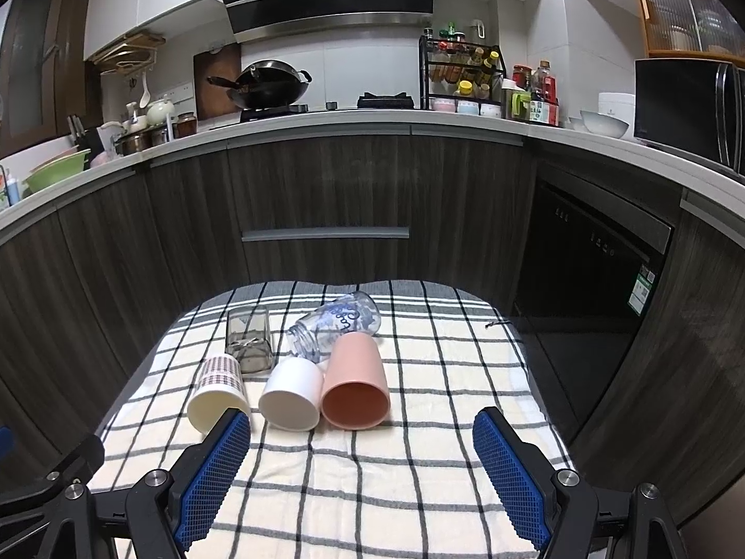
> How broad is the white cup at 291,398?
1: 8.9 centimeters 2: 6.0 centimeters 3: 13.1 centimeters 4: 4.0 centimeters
2: 6.0 centimeters
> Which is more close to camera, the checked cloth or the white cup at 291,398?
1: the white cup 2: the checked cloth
2: the checked cloth
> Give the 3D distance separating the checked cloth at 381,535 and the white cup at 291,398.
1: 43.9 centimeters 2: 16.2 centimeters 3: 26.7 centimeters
2: 16.2 centimeters
